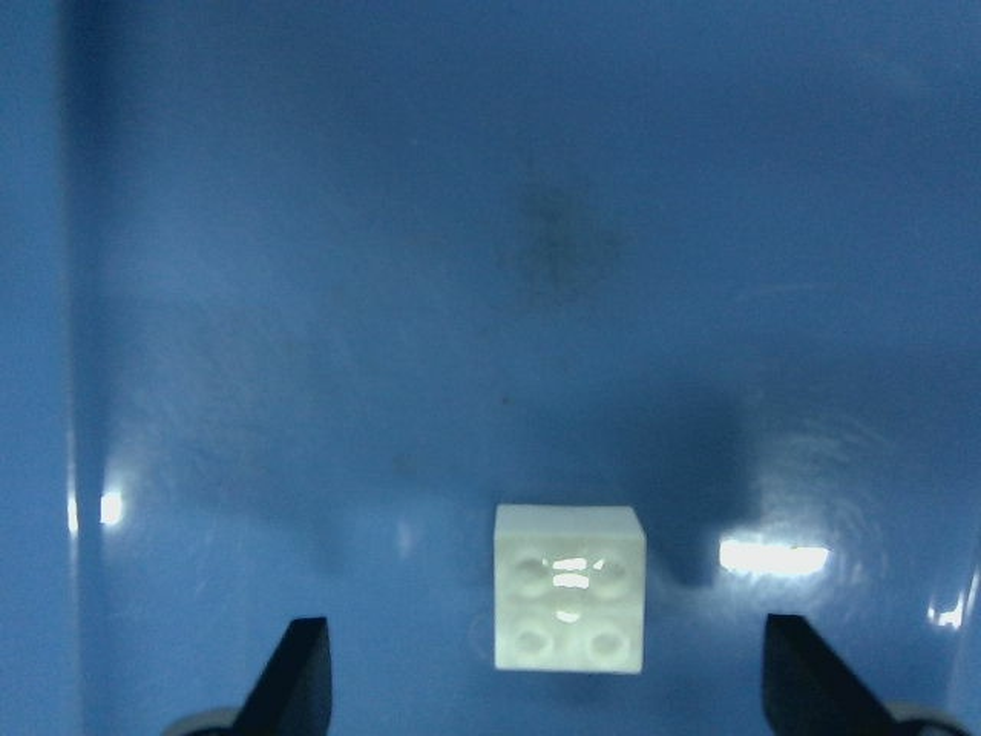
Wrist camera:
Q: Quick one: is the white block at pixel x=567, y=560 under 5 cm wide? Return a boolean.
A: true
